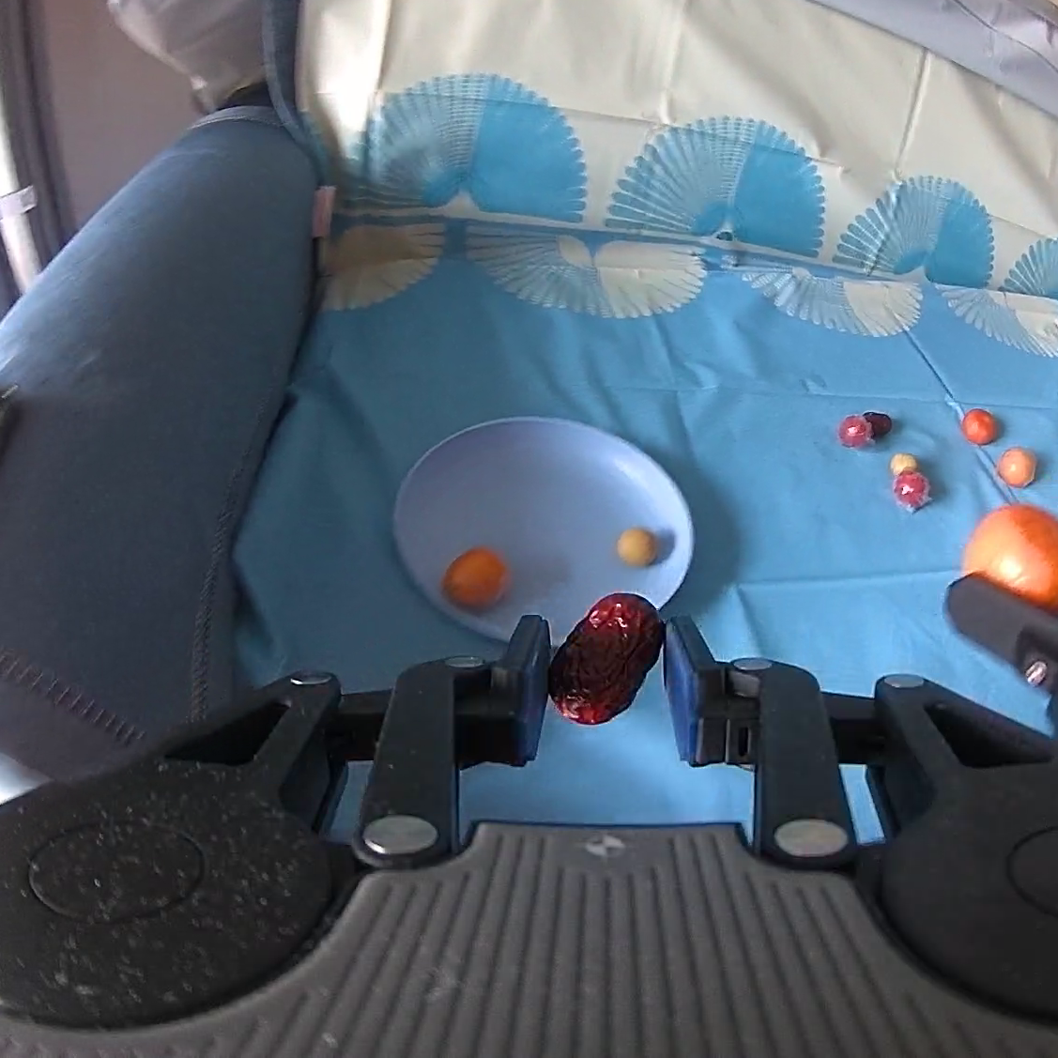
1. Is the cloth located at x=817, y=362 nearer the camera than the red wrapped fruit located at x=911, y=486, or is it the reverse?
the red wrapped fruit
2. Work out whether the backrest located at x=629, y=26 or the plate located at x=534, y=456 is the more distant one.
the backrest
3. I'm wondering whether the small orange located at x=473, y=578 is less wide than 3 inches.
yes
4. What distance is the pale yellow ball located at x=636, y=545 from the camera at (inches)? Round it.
18 inches
